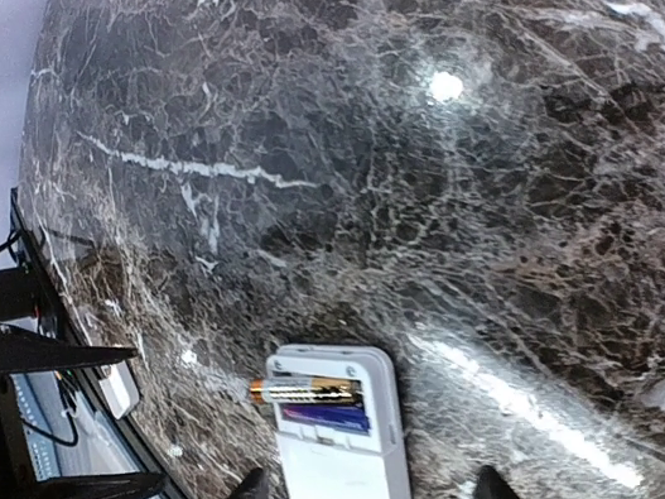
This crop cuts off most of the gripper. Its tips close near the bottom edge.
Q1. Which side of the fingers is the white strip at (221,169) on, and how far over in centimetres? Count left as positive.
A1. 7.0

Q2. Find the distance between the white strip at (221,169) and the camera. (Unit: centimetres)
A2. 18.9

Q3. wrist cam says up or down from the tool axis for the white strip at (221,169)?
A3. up

